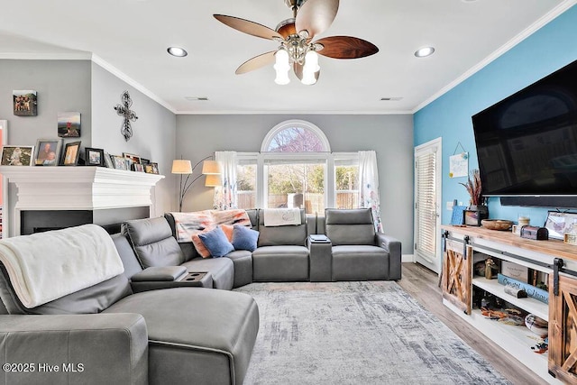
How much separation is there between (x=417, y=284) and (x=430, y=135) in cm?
216

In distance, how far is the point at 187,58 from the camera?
293cm

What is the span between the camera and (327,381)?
1821mm

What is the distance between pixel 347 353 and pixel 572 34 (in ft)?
9.20

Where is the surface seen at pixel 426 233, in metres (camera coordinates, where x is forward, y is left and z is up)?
(4.51, -2.14, -0.64)

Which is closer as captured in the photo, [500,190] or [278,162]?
[500,190]

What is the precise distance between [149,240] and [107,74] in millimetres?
1825

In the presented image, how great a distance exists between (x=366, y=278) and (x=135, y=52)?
369 cm

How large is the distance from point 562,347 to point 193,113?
509cm

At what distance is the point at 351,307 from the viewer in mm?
2990

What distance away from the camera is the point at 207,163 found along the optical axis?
14.8 ft

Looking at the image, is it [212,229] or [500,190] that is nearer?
[500,190]

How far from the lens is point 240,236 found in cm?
397

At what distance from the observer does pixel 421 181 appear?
15.4ft

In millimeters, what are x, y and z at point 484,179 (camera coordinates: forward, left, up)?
(2701, -1818, 117)

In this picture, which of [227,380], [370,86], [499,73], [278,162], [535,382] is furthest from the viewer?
[278,162]

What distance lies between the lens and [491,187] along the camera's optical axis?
8.60 feet

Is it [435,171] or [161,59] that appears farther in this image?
[435,171]

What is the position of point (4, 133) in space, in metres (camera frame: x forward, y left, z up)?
(2.81, 2.74, 0.57)

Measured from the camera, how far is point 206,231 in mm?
3719

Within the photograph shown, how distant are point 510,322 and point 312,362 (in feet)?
5.36

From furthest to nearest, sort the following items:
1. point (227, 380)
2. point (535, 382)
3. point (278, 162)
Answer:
1. point (278, 162)
2. point (535, 382)
3. point (227, 380)

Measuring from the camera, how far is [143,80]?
354 cm
